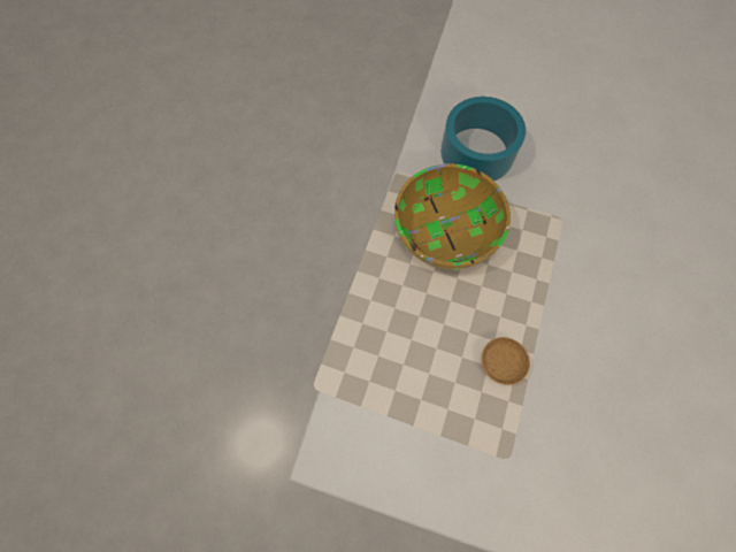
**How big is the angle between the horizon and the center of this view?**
69°

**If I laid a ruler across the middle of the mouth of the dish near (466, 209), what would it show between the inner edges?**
122 millimetres

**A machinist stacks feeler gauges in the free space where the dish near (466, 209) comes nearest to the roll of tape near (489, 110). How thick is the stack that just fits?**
8 millimetres

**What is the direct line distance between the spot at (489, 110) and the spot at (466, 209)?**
131 millimetres

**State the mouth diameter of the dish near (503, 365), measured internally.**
48 millimetres

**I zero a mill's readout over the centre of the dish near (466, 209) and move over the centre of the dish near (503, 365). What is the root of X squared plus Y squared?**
169 millimetres

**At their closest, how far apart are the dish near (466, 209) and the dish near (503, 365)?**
81 millimetres

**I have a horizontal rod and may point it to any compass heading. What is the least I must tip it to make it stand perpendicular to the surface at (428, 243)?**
90°

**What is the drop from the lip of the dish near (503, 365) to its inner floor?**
10 millimetres

